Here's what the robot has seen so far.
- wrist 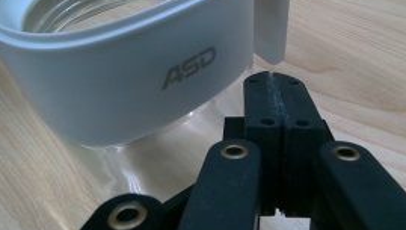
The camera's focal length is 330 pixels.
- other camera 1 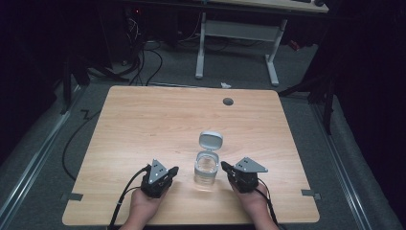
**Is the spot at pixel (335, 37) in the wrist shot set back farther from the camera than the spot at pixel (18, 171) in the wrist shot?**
Yes.

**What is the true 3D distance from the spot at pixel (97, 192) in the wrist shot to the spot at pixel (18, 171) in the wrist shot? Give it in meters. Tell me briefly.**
I get 0.044 m.

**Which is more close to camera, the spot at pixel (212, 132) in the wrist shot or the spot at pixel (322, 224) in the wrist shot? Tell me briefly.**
Pretty sure it's the spot at pixel (322, 224) in the wrist shot.

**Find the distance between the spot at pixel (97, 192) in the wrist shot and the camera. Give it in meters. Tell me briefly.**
0.168 m, roughly.

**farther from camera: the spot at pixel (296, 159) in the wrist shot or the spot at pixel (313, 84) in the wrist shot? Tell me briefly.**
The spot at pixel (313, 84) in the wrist shot is the more distant one.

